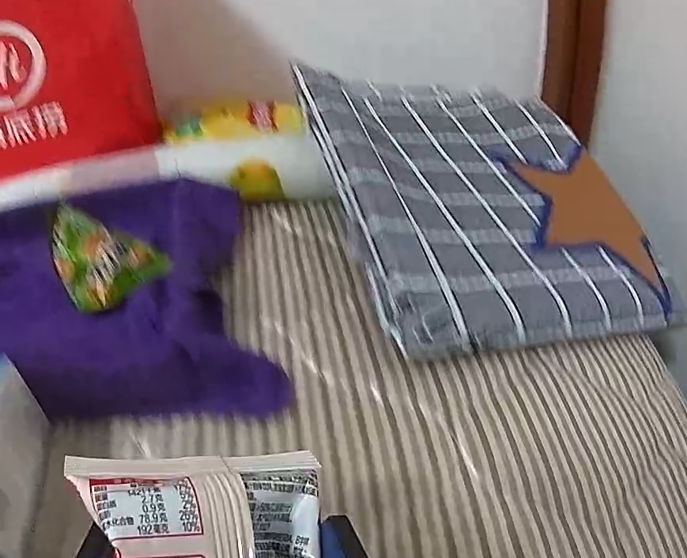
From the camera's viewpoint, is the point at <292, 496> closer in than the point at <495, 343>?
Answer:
yes
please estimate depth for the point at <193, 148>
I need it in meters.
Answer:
0.387
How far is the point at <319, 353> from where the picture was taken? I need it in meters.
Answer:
0.275
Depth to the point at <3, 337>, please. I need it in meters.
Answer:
0.258
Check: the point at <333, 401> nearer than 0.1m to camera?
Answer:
no
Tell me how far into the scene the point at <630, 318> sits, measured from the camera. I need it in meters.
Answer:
0.302
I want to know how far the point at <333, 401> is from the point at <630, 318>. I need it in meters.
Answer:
0.222
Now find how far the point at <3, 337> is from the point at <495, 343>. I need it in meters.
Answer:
0.305
